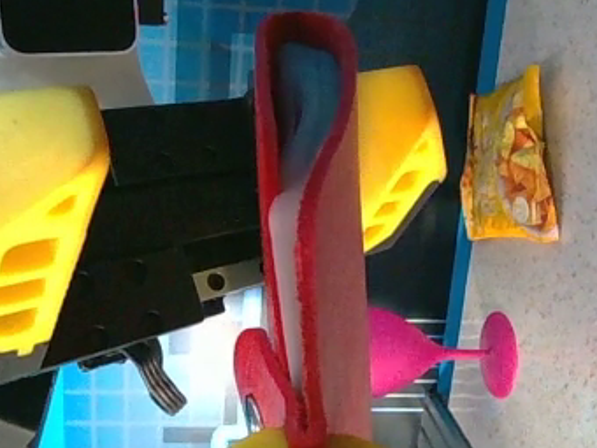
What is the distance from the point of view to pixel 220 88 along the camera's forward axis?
2.197 feet

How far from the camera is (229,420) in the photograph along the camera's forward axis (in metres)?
0.737

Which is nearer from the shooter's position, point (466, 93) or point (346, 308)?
point (346, 308)

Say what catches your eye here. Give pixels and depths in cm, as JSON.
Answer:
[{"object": "card holder", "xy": [327, 289], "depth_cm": 9.8}, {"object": "snack packet", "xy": [513, 157], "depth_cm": 52.8}]

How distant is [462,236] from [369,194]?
0.548 meters

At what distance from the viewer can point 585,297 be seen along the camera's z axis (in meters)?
0.465

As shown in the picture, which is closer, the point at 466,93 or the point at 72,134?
the point at 72,134

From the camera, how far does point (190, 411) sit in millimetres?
726

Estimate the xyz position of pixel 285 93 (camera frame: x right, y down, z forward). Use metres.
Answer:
(-0.002, -0.021, 0.109)

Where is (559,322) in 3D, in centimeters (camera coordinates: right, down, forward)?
(19.0, 7.2, 49.9)

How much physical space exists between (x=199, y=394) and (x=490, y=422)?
298 mm

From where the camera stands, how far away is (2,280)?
124mm

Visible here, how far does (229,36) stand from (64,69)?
1.560 ft

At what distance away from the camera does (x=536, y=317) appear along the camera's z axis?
53.2cm

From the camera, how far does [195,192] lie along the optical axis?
21.4cm

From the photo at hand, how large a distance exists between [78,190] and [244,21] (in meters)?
0.574

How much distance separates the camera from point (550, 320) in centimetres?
51.0

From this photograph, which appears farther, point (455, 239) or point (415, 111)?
point (455, 239)
